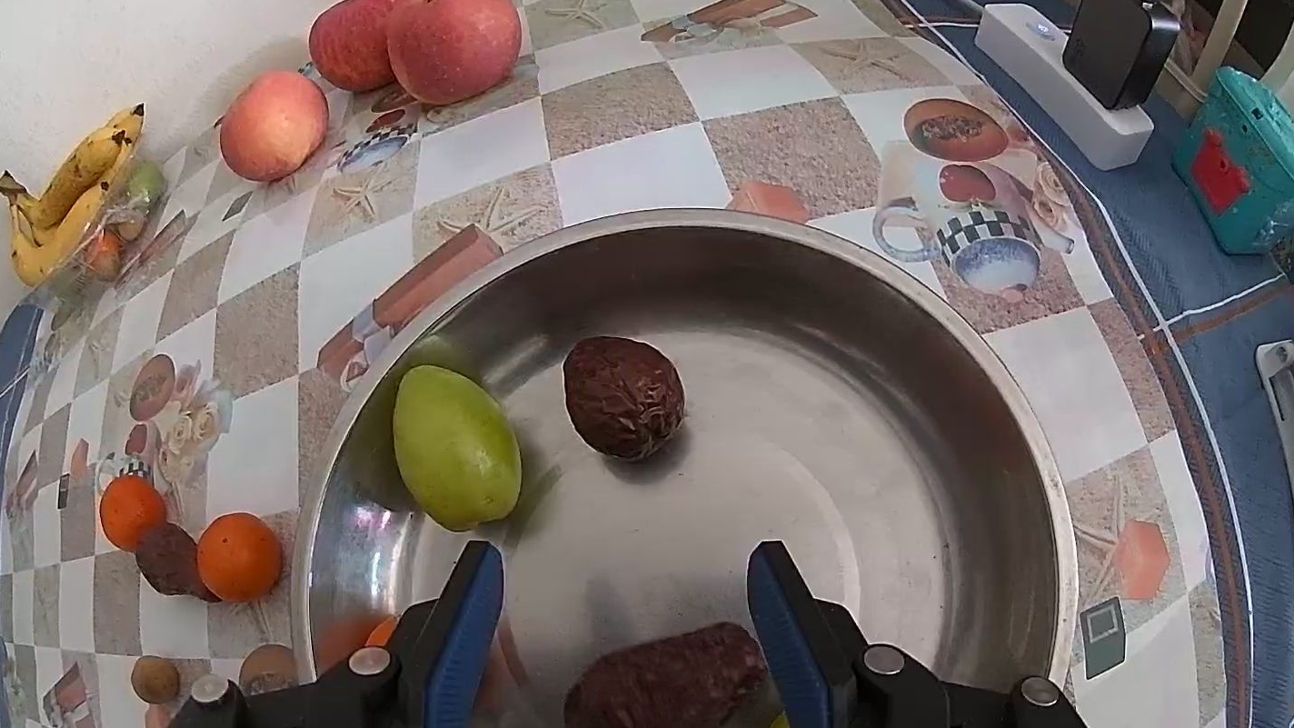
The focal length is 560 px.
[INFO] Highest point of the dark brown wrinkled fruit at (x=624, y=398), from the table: 2.1 centimeters.
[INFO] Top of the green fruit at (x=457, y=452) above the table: 3.1 centimeters.
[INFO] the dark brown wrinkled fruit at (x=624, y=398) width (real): 3.5 centimeters.
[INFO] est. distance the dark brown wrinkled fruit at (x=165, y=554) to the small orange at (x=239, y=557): 5.2 centimeters.
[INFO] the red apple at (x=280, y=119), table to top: 5.2 centimeters.
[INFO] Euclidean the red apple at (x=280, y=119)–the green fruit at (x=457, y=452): 24.7 centimeters.
